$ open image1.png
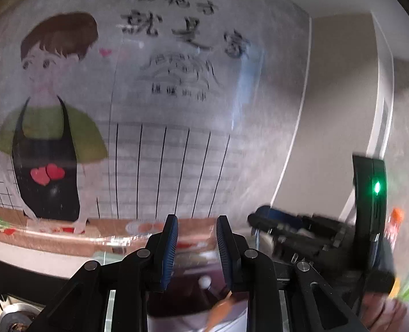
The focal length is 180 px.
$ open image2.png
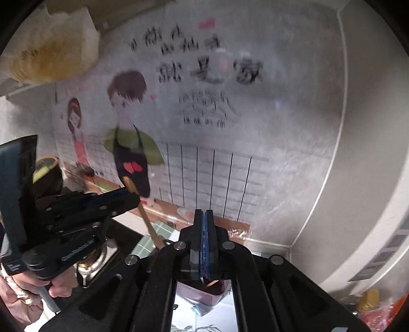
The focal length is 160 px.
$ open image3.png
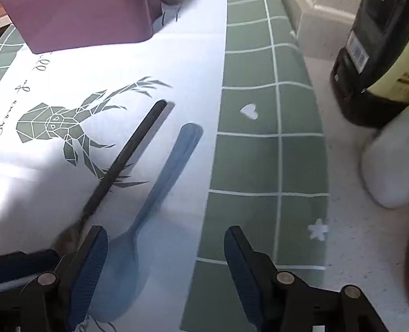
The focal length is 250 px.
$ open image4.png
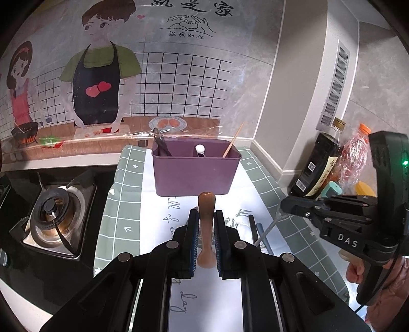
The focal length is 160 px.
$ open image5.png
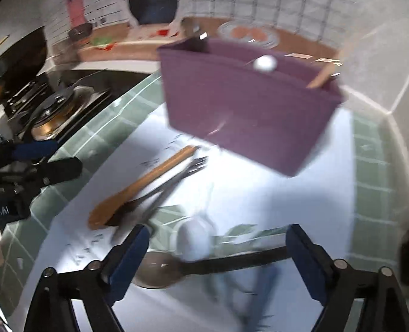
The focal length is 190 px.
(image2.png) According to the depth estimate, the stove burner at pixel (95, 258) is 354 mm from the camera.
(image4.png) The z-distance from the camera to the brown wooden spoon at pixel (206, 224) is 120 mm.
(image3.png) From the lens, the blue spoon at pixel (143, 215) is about 161 mm away.
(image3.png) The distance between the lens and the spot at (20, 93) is 223 mm.
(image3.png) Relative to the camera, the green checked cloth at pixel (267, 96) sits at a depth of 194 mm.
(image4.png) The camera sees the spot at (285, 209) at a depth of 168 mm.
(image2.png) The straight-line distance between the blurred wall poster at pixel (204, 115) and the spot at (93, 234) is 294 mm.
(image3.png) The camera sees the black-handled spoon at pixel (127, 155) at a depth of 181 mm.
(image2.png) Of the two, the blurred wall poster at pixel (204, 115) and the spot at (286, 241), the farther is the spot at (286, 241).
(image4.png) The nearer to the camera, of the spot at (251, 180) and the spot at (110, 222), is the spot at (110, 222).
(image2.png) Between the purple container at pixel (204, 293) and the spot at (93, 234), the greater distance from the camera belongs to the purple container at pixel (204, 293).
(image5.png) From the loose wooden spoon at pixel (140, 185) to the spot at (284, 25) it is 336 mm.
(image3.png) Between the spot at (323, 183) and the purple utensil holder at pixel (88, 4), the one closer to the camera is the spot at (323, 183).
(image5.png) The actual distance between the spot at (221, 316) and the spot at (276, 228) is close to 98 mm.
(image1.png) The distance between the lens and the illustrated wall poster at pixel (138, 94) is 250 mm.
